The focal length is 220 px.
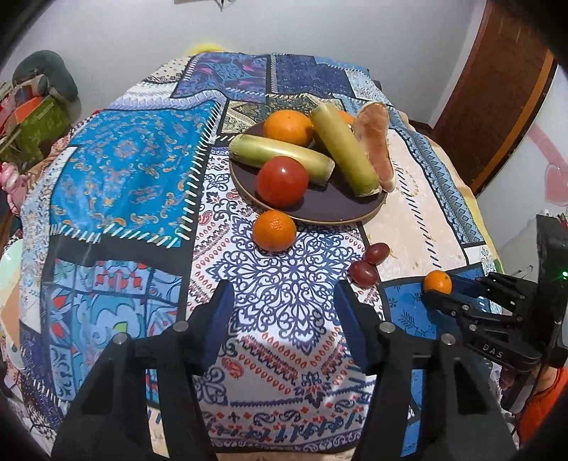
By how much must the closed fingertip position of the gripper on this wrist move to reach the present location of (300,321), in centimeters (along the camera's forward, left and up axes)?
(2.6, -1.2, -3.6)

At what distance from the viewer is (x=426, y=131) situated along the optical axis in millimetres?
1742

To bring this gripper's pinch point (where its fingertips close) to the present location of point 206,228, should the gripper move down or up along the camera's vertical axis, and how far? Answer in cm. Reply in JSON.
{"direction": "up", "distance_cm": 3.5}

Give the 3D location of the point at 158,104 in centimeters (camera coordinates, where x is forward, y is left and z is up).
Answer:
(29.6, 22.5, 22.3)

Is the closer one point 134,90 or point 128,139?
point 128,139

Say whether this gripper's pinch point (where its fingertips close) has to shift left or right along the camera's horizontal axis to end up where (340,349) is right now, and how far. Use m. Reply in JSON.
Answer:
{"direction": "right", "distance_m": 0.043}

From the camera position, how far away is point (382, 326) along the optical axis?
0.236 feet

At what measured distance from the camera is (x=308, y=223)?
19.7cm

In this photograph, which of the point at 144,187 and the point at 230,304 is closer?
the point at 230,304

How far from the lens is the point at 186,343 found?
6.7 centimetres

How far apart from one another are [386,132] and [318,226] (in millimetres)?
132

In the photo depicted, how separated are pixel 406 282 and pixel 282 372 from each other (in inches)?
5.74

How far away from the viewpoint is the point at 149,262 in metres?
0.158

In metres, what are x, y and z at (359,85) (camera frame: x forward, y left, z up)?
(0.463, -0.199, 0.380)

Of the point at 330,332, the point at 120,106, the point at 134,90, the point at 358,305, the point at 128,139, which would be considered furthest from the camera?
the point at 134,90

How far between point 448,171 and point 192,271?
1.470ft

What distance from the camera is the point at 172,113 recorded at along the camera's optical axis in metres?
0.289

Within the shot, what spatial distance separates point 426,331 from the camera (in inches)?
6.26

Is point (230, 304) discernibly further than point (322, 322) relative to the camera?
No

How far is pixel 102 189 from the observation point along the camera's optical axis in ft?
0.611

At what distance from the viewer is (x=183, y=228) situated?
19.5 cm

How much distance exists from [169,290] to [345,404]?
15.8 cm

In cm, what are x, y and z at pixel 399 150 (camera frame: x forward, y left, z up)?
(32.7, -20.1, 13.6)

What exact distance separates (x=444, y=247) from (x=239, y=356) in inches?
10.56

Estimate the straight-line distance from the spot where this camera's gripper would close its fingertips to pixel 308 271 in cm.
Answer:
6.0

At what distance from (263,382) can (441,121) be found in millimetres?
2413

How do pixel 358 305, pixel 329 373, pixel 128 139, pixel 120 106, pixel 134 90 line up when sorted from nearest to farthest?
pixel 358 305
pixel 329 373
pixel 128 139
pixel 120 106
pixel 134 90
